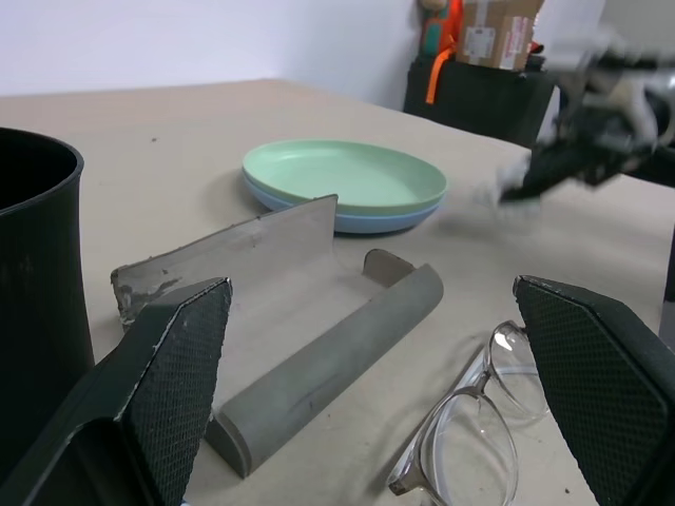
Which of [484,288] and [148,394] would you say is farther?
[484,288]

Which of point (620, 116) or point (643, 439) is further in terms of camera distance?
point (620, 116)

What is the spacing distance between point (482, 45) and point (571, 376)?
4.222 feet

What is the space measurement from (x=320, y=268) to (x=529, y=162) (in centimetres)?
18.3

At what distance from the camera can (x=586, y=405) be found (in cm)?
7.2

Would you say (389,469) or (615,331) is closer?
(615,331)

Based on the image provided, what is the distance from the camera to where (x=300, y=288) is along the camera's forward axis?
0.27 metres

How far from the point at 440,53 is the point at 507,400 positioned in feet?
4.42

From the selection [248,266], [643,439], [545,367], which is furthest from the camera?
[248,266]

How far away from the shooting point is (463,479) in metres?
0.16

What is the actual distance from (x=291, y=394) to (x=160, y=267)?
8.1 centimetres

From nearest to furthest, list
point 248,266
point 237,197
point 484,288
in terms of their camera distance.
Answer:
point 248,266
point 484,288
point 237,197

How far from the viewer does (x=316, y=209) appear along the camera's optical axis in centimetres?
26.7

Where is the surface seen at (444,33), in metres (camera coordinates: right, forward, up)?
(0.334, 1.280, 0.703)

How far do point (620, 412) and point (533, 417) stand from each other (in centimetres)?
14.2

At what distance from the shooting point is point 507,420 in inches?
7.41

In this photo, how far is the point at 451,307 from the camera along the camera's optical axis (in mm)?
263

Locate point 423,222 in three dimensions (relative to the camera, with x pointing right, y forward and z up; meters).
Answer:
(0.076, 0.369, 0.031)

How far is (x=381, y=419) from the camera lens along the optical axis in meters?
0.18

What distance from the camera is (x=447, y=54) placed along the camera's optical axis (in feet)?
4.20

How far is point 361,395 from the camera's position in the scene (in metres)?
0.20

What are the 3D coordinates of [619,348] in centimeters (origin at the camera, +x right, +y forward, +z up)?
(4.5, 6.5, -1.4)

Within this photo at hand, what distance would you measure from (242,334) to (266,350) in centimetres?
1.8
